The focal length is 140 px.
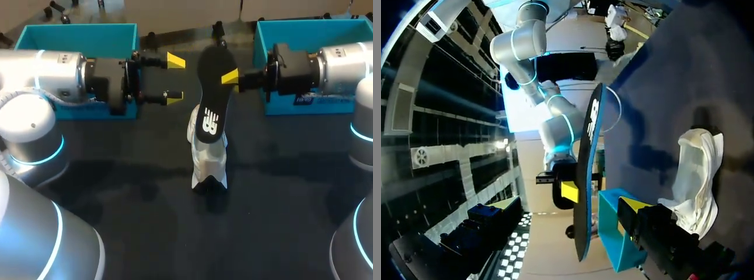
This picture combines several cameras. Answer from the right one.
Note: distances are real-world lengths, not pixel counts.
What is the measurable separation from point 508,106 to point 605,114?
1.274m

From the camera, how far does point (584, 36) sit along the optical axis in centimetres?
201.3

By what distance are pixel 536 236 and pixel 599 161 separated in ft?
5.999

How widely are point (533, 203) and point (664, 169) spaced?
2.649m

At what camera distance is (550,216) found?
248.4 cm

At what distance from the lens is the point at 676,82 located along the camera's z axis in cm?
27.3

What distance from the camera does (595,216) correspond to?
161.5cm

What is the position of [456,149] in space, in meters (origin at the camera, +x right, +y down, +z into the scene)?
(-4.380, 0.288, 4.022)

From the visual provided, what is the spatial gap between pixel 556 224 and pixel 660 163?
252.9 centimetres

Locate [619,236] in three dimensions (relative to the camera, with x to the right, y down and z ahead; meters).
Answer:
(0.308, 0.566, 0.601)

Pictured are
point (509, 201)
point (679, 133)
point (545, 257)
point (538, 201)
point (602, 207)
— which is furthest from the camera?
point (538, 201)

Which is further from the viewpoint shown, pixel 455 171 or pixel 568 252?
pixel 455 171

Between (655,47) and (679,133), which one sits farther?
(655,47)

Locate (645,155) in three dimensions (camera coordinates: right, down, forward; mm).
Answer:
(315, 57, 480)

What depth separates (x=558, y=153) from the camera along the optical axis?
38.5 centimetres

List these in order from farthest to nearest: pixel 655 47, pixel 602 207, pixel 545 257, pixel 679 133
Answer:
pixel 545 257 → pixel 602 207 → pixel 655 47 → pixel 679 133

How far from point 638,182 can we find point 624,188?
15.9cm

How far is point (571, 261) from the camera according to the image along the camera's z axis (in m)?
1.436

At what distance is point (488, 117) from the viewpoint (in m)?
6.115

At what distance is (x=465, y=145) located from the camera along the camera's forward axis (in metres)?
4.546

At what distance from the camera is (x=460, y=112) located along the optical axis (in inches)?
168.04

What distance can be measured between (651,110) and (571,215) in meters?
2.612

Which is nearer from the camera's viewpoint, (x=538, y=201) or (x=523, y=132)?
(x=523, y=132)
